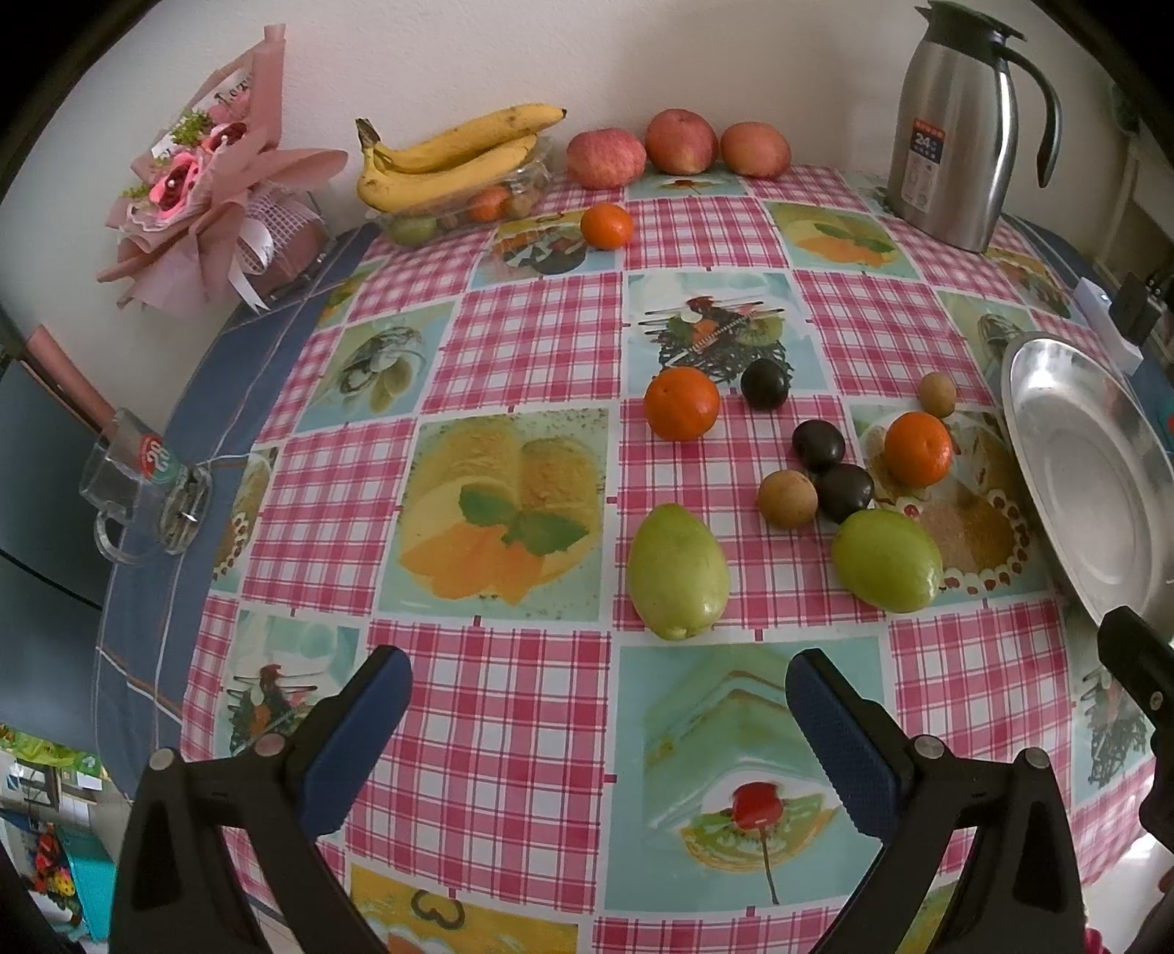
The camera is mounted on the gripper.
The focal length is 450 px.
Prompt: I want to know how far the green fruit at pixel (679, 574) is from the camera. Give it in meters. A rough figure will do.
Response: 0.16 meters

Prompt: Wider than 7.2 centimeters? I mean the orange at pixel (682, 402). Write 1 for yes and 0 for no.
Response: 0

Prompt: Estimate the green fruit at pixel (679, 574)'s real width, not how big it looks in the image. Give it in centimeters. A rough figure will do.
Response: 4 centimeters

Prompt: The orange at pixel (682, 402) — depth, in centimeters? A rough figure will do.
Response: 20 centimeters

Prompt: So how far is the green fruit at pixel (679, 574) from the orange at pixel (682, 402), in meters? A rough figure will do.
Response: 0.08 meters

